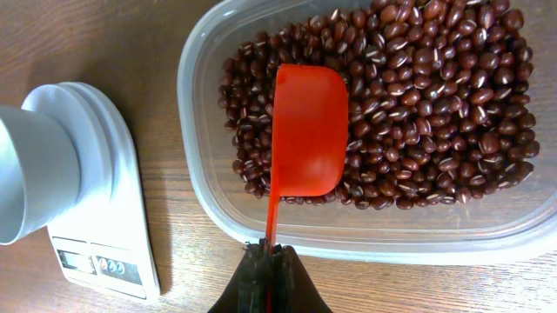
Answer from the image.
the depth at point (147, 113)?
10.2 in
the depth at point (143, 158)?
10.6 in
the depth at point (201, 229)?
9.8 in
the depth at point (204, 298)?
10.2 in
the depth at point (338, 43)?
5.0 in
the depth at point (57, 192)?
9.0 in
